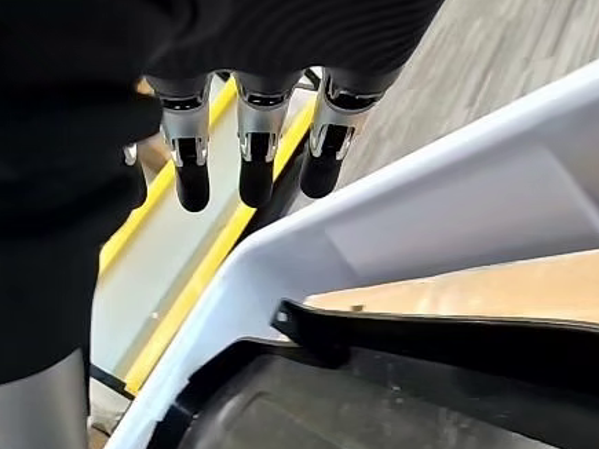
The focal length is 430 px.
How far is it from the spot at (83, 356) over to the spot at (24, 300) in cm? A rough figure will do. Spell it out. two centimetres
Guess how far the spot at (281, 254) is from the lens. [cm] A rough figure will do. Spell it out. thirty centimetres
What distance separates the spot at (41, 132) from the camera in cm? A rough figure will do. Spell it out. four centimetres
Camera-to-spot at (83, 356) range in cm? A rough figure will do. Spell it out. seven centimetres
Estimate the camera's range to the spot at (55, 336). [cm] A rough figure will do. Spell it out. six centimetres
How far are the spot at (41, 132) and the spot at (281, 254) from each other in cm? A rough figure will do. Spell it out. twenty-six centimetres
